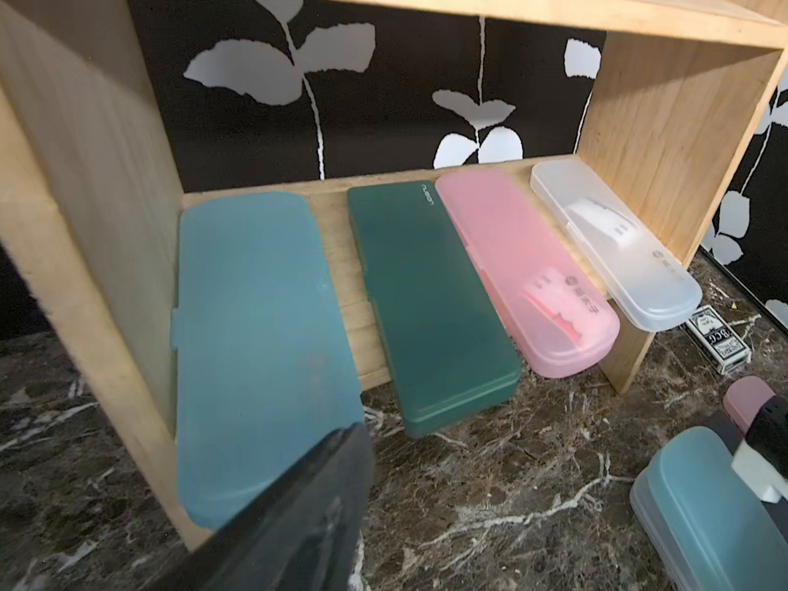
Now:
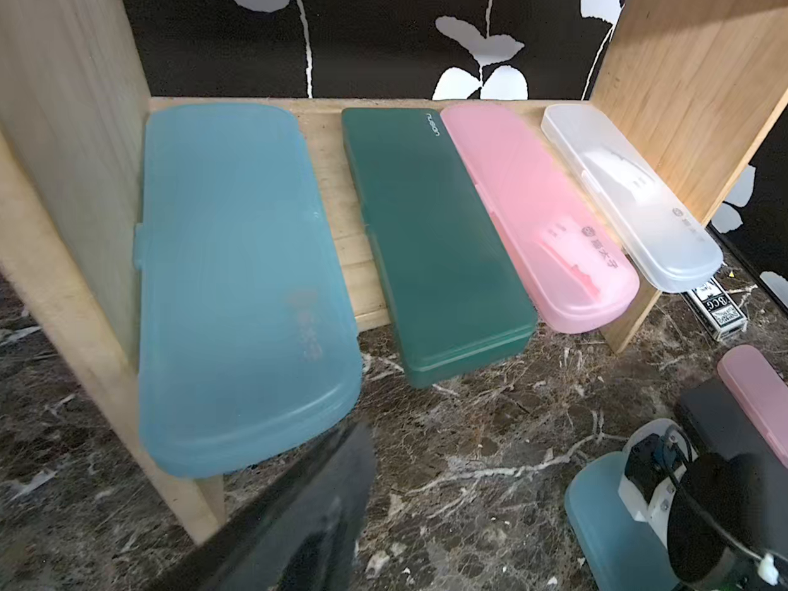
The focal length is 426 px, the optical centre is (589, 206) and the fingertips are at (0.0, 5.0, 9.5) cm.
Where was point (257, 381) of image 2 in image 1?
[273, 439]
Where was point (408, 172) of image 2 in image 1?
[405, 240]
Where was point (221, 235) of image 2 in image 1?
[243, 313]
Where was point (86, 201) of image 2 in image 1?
[135, 296]
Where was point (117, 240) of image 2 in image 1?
[159, 326]
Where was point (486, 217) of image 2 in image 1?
[475, 276]
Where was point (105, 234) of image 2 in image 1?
[151, 322]
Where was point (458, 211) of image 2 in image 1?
[450, 272]
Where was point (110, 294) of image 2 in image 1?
[154, 373]
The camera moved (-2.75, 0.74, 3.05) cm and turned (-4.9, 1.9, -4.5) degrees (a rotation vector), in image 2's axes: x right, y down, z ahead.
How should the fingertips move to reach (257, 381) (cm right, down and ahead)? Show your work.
In image 1: (273, 439)
Lens distortion: small
With the camera's turn undone = (273, 439) rotated by (4.9, -1.9, 4.5) degrees = (248, 374)
Parallax in x = 248 − 257 = -9 px, too small to triangulate
Estimated depth ≈ 17.4 cm
Right of the camera ≈ -13.6 cm
Down from the camera ≈ 6.7 cm
Offset = (right, down, depth) − fingertips = (-13.6, 6.7, 17.4) − (0.0, 5.0, 9.5) = (-13.6, 1.7, 7.9) cm
Is that point where the fingertips would close? no
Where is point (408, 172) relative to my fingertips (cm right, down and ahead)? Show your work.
In image 1: (405, 240)
Lens distortion: small
With the camera's turn undone = (405, 240) rotated by (4.9, -1.9, 4.5) degrees = (388, 188)
Parallax in x = 388 − 408 = -20 px
Pixels from centre = 388 − 589 = -201 px
Depth = (focal length × move right − pixels from centre × move ahead) ÷ parallax = (426 × (-2.75) − (-201) × 3.05) ÷ (-20) = (-1171.5 − (-613.05)) ÷ (-20) = -558.45 ÷ (-20) = 27.9 cm
Right of the camera = (x − centre x) × depth ÷ focal length = (408 − 589) × 27.9 ÷ 426 = -11.9 cm
Down from the camera = (y − centre y) × depth ÷ focal length = (172 − 206) × 27.9 ÷ 426 = -2.2 cm
Offset = (right, down, depth) − fingertips = (-11.9, -2.2, 27.9) − (0.0, 5.0, 9.5) = (-11.9, -7.2, 18.4) cm
Is that point where the fingertips would close? no
